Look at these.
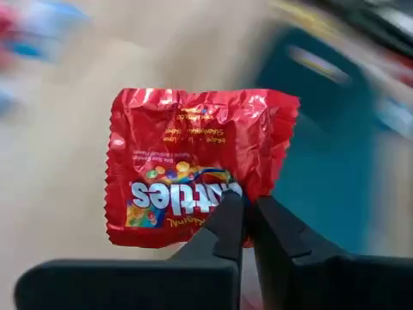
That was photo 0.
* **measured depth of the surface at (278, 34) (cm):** 34.1
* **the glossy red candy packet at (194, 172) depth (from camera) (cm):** 10.6
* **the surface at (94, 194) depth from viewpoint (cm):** 31.9
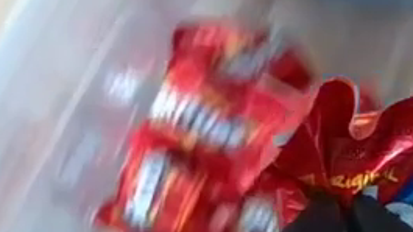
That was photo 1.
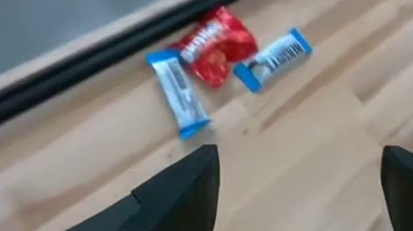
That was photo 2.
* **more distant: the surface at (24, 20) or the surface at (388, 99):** surface at (24, 20)
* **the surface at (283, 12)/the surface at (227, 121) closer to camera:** surface at (227, 121)
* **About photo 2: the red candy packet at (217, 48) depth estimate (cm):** 39.6
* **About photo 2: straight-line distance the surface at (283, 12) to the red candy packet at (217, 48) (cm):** 11.0
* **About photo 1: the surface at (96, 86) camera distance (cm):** 30.8
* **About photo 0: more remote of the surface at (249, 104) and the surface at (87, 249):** surface at (87, 249)
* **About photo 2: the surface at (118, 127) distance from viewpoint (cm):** 37.2
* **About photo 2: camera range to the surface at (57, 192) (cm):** 34.5
